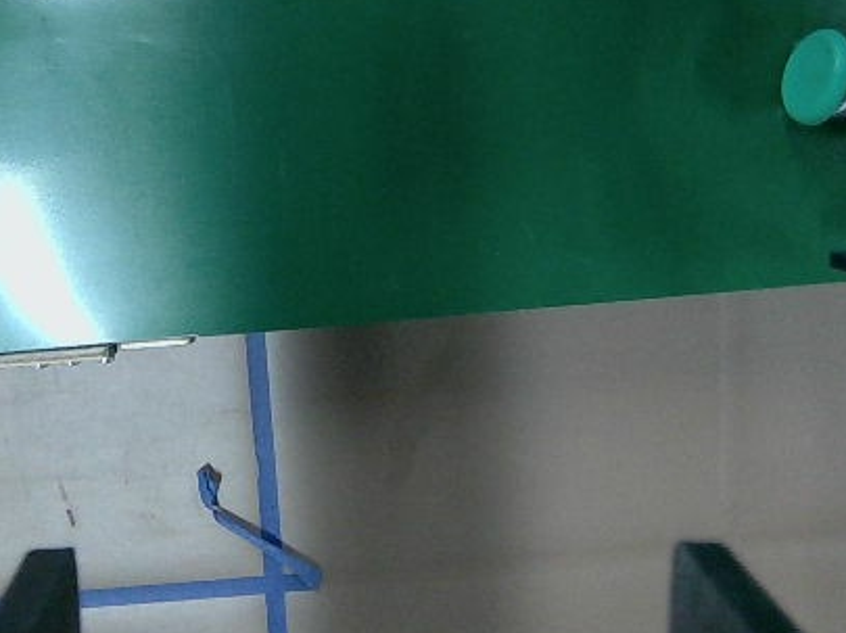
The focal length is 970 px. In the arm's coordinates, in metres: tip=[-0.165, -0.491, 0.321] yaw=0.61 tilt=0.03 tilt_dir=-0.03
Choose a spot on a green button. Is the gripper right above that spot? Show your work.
Green button: at (821, 67)
Going straight down, the gripper lands at: (320, 272)
Gap right in the image ~ 0.199 m
Gap up in the image ~ 0.083 m
Image right, in the arm's axes = (cos(yaw), sin(yaw)) = (cos(0.61), sin(0.61)) = (0.820, 0.573)
Image up, in the arm's axes = (-sin(yaw), cos(yaw)) = (-0.573, 0.820)
Move = gap right * image right + gap up * image up = 0.199 * (0.820, 0.573) + 0.083 * (-0.573, 0.820) = (0.116, 0.182) m
New position = tip + move = (-0.165, -0.491) + (0.116, 0.182) = (-0.049, -0.309) m
Distance to move = sqrt(0.116**2 + 0.182**2) = 0.216 m
Lined up (within 0.02 m)? 0.216 >= 0.02, so no
